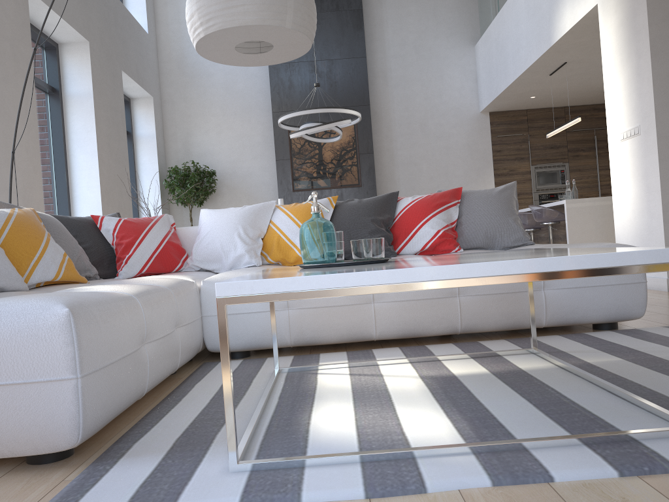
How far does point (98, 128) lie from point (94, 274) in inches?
155

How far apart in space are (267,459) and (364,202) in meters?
2.34

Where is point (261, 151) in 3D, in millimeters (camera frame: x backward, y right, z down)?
(-9147, -1160, -1563)

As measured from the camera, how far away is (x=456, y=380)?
2.03m

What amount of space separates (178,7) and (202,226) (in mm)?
6880

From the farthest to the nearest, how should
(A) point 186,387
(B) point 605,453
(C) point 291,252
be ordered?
(C) point 291,252 > (A) point 186,387 > (B) point 605,453

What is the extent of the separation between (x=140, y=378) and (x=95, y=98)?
5.44 m

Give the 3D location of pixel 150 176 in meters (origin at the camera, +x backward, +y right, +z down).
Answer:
(-8.69, -2.76, -1.11)

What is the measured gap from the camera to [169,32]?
30.0 feet

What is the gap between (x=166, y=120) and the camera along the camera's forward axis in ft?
30.0

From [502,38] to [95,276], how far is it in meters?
6.59

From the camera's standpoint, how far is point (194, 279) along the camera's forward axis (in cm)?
285

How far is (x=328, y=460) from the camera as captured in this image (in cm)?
132

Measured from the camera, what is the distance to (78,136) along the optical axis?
6.39 m

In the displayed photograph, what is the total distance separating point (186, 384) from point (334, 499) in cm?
129

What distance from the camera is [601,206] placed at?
614 centimetres

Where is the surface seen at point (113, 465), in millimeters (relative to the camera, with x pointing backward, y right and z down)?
(-1424, -544, 528)

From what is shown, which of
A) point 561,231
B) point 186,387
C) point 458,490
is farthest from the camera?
point 561,231

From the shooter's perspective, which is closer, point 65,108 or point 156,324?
point 156,324

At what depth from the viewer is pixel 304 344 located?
2814mm

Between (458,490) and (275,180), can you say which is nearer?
(458,490)

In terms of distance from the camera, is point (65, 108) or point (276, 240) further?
point (65, 108)

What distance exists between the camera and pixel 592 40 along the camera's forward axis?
612 centimetres
